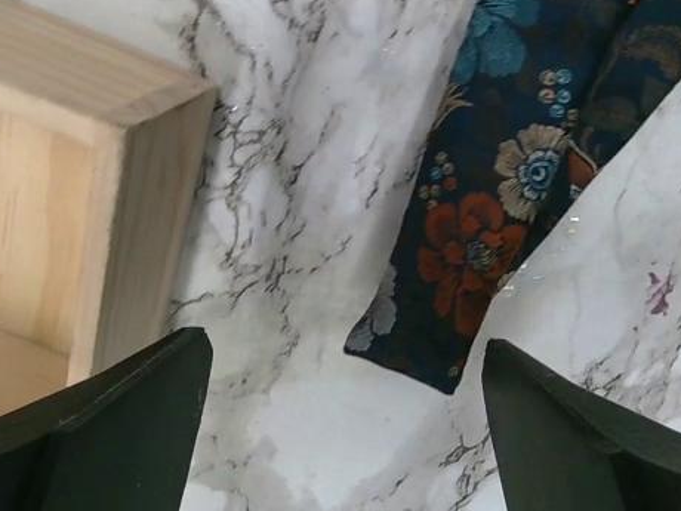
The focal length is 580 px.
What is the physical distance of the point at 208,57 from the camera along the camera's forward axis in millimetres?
155

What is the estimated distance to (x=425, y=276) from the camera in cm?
13.9

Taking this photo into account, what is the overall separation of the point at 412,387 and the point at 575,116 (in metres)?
0.10

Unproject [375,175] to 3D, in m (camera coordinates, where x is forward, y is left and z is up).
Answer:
(0.161, -0.010, 0.022)

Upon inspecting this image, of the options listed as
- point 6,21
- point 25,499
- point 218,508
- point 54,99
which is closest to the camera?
point 25,499

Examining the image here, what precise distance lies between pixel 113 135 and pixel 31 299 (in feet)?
0.36

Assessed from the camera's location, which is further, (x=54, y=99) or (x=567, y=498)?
(x=54, y=99)

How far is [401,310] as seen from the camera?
14.3 centimetres

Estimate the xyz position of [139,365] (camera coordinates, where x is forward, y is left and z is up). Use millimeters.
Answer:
(117, 40, -22)

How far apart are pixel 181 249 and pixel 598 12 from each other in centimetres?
12.9

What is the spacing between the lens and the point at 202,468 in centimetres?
23.0

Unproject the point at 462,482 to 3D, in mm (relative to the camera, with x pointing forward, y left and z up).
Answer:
(209, -45, -84)

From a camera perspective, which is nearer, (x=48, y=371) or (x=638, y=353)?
(x=638, y=353)

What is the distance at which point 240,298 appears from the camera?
188 mm

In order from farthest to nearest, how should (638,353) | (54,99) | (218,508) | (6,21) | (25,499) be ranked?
(218,508)
(638,353)
(6,21)
(54,99)
(25,499)

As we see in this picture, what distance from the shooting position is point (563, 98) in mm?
124

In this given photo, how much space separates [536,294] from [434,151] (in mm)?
60

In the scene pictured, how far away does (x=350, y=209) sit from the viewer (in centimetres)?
16.7

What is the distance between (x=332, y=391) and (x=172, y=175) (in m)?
0.09

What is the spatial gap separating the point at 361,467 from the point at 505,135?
0.460 ft

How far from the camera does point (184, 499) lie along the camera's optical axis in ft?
0.79

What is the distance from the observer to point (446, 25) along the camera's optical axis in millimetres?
141

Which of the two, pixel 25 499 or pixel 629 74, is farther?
pixel 629 74
